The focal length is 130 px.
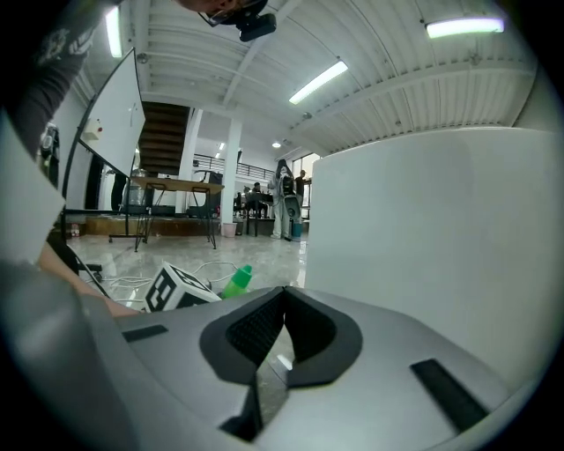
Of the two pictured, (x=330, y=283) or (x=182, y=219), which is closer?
(x=330, y=283)

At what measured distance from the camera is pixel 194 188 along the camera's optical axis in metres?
1.370

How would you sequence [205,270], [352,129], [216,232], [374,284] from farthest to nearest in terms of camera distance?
[352,129], [216,232], [205,270], [374,284]

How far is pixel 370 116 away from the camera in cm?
231.8

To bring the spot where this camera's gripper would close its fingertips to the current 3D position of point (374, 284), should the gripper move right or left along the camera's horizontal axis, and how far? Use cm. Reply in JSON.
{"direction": "right", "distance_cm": 18.9}

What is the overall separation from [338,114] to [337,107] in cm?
42.8

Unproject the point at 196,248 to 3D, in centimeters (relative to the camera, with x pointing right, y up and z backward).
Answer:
(-101.2, -32.4, -138.3)

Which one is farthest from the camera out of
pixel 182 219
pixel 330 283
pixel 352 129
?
pixel 352 129

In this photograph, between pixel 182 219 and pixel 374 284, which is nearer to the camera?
pixel 374 284

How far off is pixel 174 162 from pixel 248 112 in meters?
2.548

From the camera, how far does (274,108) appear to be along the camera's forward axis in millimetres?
2554

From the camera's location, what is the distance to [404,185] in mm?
178

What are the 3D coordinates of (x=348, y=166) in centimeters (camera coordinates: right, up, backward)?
(14.5, 12.2, -26.3)

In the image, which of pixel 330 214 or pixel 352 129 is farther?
pixel 352 129

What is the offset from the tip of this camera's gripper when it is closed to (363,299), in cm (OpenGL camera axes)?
(17.8, -11.1, -12.5)

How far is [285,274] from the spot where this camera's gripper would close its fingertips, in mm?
891

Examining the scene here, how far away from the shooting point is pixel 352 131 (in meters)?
3.040

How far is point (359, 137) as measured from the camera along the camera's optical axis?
3258mm

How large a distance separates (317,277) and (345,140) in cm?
457.4

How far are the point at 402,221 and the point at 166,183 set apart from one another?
175.2cm

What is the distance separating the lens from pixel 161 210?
7.676 ft

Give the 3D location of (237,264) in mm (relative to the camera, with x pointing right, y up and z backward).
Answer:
(-376, -364, -1051)

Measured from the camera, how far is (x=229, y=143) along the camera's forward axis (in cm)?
244.2

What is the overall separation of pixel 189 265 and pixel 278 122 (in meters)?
3.730

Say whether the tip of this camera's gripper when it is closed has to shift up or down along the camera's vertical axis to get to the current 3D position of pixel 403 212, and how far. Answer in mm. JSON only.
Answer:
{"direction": "up", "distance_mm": 68}

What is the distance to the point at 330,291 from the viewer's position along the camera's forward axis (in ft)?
0.982

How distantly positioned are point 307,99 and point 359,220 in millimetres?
3265
